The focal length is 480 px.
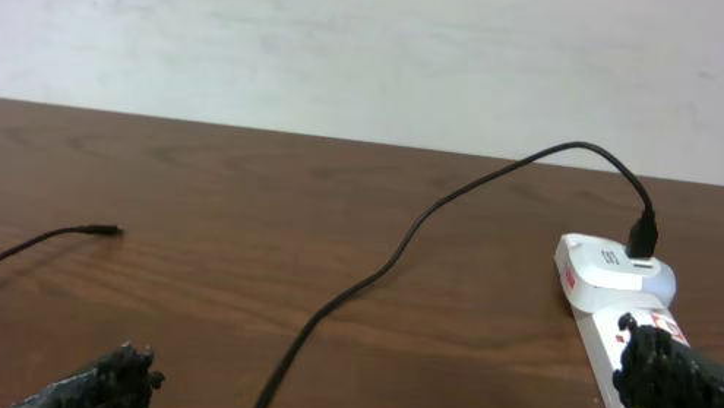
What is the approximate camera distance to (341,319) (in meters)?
0.341

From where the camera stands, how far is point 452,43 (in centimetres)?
55.2

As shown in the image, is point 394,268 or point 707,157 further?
point 707,157

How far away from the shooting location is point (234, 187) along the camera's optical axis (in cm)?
49.8

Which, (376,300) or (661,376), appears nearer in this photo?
(661,376)

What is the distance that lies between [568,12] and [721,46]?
170 mm

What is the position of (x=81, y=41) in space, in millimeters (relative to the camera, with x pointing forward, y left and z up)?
(624, 366, 212)

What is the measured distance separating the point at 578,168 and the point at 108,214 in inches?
20.68

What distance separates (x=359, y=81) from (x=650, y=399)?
0.546 metres

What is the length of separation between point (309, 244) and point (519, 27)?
0.344 metres

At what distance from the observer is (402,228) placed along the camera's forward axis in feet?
1.466

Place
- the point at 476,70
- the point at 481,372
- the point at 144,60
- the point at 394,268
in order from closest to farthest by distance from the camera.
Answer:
the point at 481,372
the point at 394,268
the point at 476,70
the point at 144,60

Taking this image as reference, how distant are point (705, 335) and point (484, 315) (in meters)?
0.165

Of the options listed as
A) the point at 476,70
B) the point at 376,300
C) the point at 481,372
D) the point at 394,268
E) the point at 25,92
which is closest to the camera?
the point at 481,372

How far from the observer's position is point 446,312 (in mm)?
352

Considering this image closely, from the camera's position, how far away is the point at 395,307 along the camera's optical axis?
1.161ft

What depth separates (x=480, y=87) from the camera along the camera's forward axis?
57.2 cm

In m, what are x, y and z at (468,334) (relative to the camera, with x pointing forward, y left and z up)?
(0.333, -0.076, -0.092)

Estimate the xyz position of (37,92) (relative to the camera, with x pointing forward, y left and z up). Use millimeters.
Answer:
(671, 456, 156)

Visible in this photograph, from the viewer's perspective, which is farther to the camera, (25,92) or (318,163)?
(25,92)

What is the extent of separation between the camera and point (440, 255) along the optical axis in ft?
1.358

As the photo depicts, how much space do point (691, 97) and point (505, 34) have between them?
0.748 ft

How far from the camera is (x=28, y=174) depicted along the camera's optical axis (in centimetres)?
50.0
